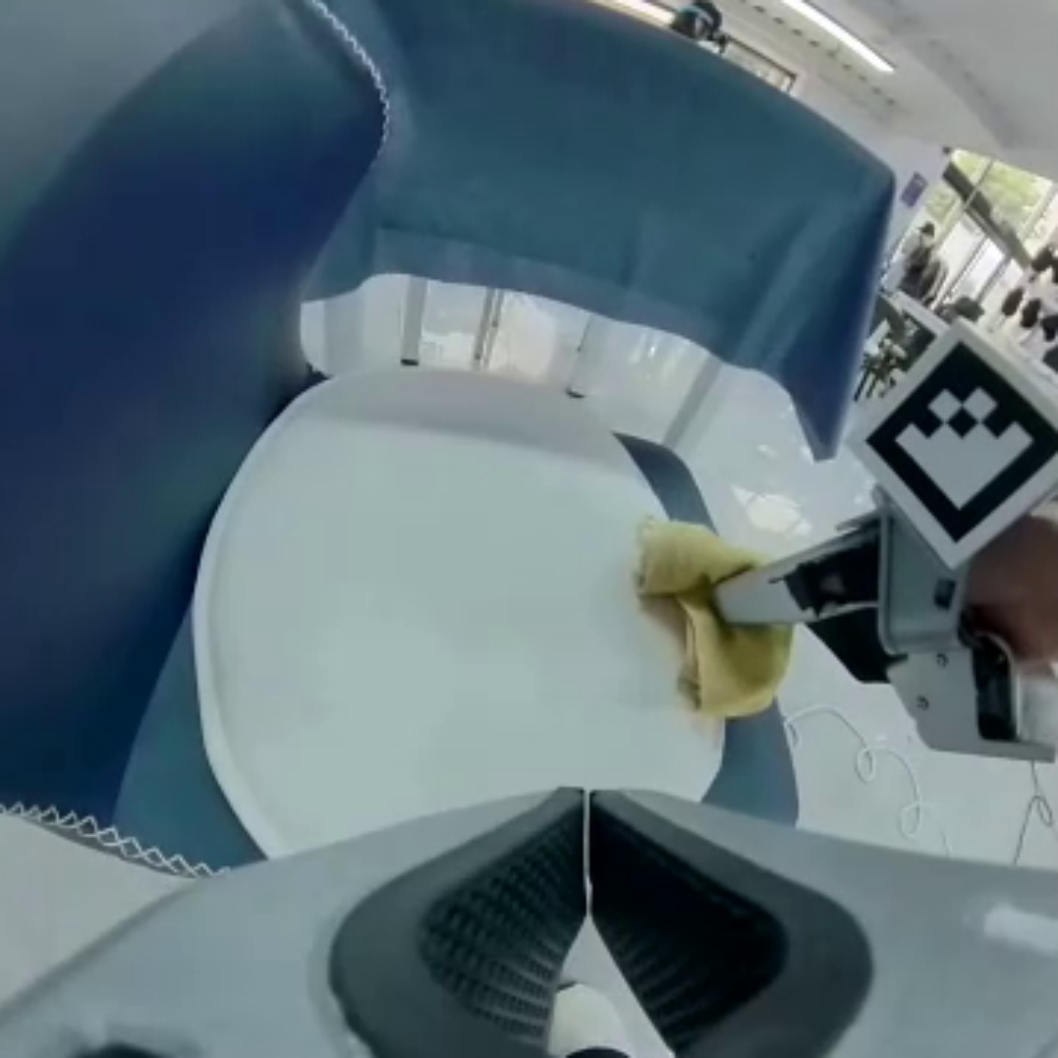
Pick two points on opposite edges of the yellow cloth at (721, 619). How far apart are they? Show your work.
Physical span ≈ 12.6 cm
Endpoints: (674, 522), (764, 708)
Apparent span = √((764 - 674)² + (708 - 522)²) = 207 px
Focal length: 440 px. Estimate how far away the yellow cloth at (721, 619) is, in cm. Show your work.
Distance from the camera = focal length × physical span / apparent span = 440 × 12.6 / 207 = 26.8 cm
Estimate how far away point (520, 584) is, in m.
0.260
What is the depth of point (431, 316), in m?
1.188
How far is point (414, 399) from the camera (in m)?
0.335
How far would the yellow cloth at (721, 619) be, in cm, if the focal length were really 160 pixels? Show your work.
Distance from the camera = focal length × physical span / apparent span = 160 × 12.6 / 207 = 9.7 cm
